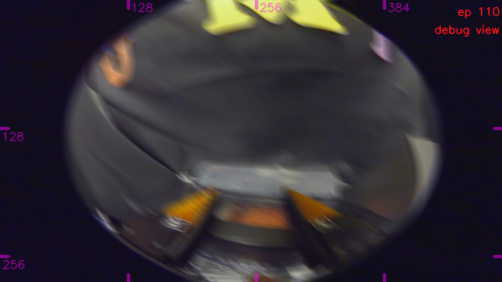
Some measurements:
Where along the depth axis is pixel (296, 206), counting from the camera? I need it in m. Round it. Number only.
0.11
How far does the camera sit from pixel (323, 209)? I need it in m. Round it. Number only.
0.09
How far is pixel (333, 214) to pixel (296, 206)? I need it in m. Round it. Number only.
0.04
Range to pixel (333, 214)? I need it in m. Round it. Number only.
0.08
